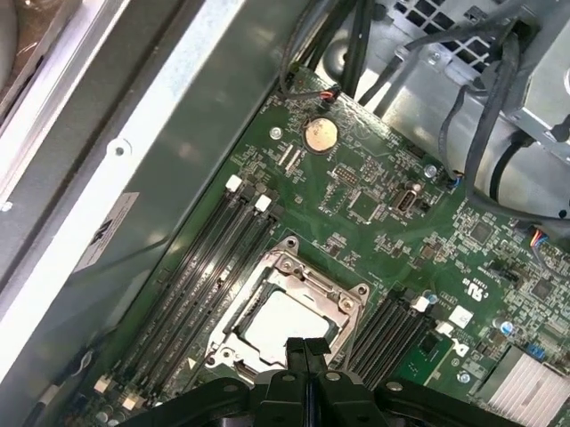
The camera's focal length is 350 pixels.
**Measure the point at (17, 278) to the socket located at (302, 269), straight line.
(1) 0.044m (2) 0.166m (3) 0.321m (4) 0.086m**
(2) 0.166m

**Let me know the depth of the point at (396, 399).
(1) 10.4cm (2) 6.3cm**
(1) 10.4cm

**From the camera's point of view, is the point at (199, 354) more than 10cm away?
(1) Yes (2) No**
(1) Yes

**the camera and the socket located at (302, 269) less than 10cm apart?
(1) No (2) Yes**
(1) No

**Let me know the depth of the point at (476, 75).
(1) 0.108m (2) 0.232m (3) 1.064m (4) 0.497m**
(2) 0.232m

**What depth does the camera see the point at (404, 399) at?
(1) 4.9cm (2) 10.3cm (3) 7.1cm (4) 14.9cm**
(2) 10.3cm

